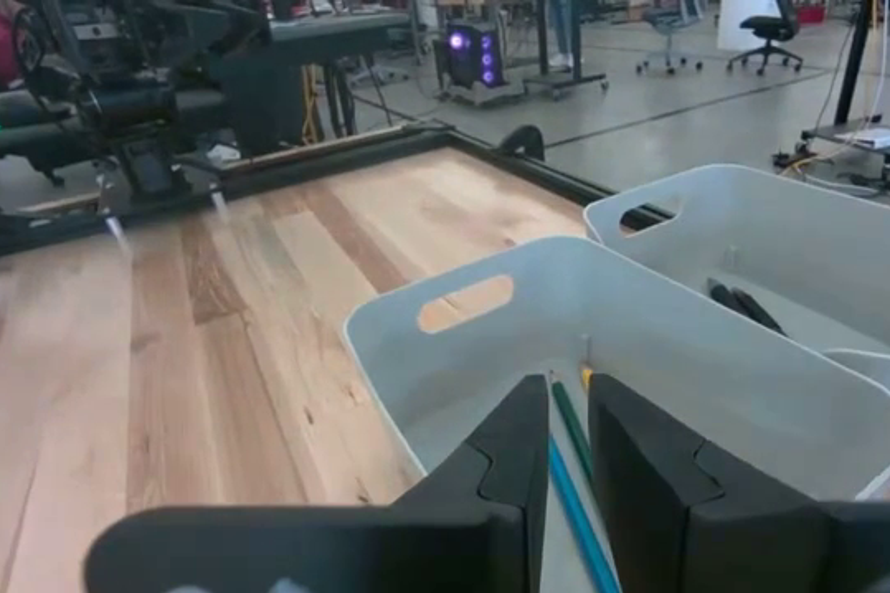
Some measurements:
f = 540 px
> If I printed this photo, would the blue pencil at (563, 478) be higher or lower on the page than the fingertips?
Lower.
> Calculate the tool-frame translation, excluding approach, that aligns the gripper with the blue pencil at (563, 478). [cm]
Right: 1.2 centimetres, down: 11.4 centimetres.
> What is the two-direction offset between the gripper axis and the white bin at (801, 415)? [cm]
Right: 10.5 centimetres, down: 6.4 centimetres.
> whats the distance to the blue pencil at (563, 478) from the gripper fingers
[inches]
6.3 inches.
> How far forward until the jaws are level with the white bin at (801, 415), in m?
0.090 metres.
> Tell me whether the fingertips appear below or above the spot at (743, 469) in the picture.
Above.
